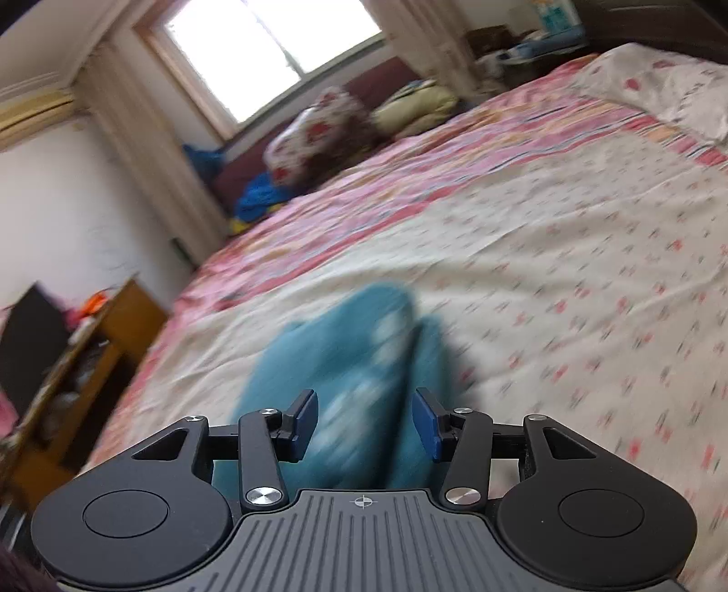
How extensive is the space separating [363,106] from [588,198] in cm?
172.4

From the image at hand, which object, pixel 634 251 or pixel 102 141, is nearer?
pixel 634 251

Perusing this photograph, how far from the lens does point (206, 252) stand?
7.426 feet

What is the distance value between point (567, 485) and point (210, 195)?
261.8 cm

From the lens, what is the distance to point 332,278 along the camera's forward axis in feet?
1.81

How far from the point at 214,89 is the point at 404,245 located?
249.6cm

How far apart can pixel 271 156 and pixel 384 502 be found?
1.88 metres

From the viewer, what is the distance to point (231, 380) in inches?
20.05

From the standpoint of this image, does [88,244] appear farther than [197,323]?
Yes

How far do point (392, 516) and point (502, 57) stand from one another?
77.41 inches

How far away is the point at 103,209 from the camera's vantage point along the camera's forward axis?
180.0 centimetres

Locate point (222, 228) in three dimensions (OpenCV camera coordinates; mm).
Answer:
(-1036, -627, 2268)

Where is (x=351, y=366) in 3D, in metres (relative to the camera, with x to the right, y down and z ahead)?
(-0.009, 0.037, 0.237)

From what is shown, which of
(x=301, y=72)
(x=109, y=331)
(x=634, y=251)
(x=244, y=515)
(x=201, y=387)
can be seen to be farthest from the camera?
(x=301, y=72)

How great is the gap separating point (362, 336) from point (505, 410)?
0.12 metres

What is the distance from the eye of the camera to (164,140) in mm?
1912

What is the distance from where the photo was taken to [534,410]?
21.8cm

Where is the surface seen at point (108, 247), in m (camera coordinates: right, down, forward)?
(-1.747, -0.453, 1.797)

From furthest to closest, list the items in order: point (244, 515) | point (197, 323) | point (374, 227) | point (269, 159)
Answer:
point (269, 159) → point (197, 323) → point (374, 227) → point (244, 515)

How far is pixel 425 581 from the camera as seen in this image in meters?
0.04

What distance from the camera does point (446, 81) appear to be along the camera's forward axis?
61.48 inches

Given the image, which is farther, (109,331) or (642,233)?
(109,331)

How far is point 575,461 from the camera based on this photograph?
2.38 inches
